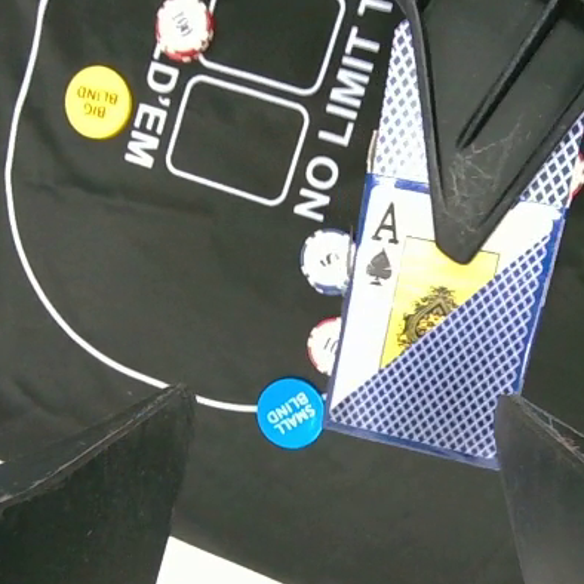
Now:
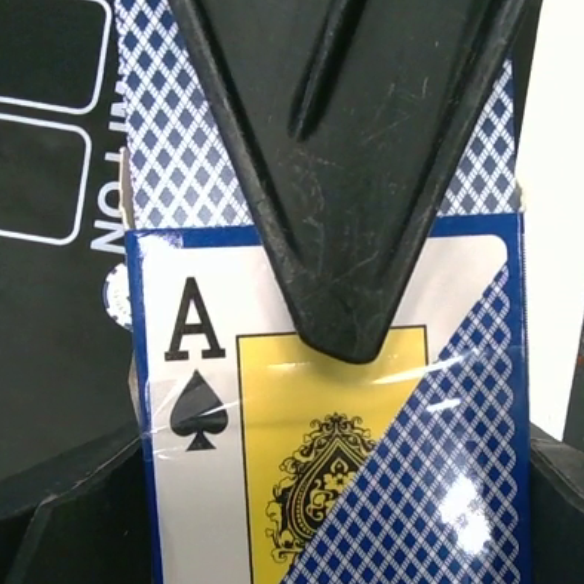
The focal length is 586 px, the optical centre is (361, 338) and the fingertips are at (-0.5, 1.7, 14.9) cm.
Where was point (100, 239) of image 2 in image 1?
[302, 205]
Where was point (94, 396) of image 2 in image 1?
[275, 337]
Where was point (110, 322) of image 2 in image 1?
[302, 278]
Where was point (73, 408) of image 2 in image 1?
[257, 344]
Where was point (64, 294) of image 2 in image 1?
[266, 247]
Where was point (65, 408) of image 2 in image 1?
[251, 343]
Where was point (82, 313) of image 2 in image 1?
[279, 266]
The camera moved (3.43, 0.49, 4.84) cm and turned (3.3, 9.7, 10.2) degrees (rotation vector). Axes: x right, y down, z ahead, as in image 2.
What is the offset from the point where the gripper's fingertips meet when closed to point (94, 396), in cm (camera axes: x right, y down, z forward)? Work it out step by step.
Same point in image 1: (275, 337)
Lens distortion: small
Without the rotation = (275, 337) rotated by (-3.3, -9.7, -10.2) degrees = (175, 396)
Parallax in x = 175 - 94 = 81 px
Pixels from centre = 175 - 361 = -186 px
Depth = (focal length * move right - pixels from centre * move ahead) / parallax = (586 * 3.43 - (-186) * 4.84) / 81 = (2009.98 - (-900.24)) / 81 = 2910.22 / 81 = 35.9 cm
Right of the camera: about -16.5 cm
Down from the camera: about 3.6 cm
From the fingertips = (right, down, depth) - fingertips = (-16.5, 3.6, 35.9) - (-0.5, 1.7, 14.9) = (-16.0, 1.9, 21.0) cm
Between the fingers? no
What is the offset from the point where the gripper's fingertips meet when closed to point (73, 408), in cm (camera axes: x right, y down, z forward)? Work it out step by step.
Same point in image 1: (257, 344)
Lens distortion: small
Without the rotation = (257, 344) rotated by (-3.3, -9.7, -10.2) degrees = (156, 407)
Parallax in x = 156 - 73 = 83 px
Pixels from centre = 156 - 361 = -205 px
Depth = (focal length * move right - pixels from centre * move ahead) / parallax = (586 * 3.43 - (-205) * 4.84) / 83 = (2009.98 - (-992.2)) / 83 = 3002.18 / 83 = 36.2 cm
Right of the camera: about -17.9 cm
Down from the camera: about 4.3 cm
From the fingertips = (right, down, depth) - fingertips = (-17.9, 4.3, 36.2) - (-0.5, 1.7, 14.9) = (-17.4, 2.6, 21.3) cm
Between the fingers? no
